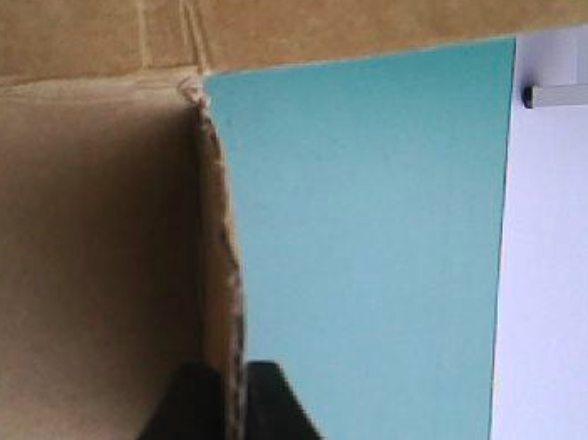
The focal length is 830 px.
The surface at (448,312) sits 53 centimeters from the camera.
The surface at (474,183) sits 53 centimeters from the camera.
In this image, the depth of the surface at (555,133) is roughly 126 centimeters.
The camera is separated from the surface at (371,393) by 48 centimeters.
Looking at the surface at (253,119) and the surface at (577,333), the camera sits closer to the surface at (253,119).
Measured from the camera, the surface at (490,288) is 56 centimeters away.
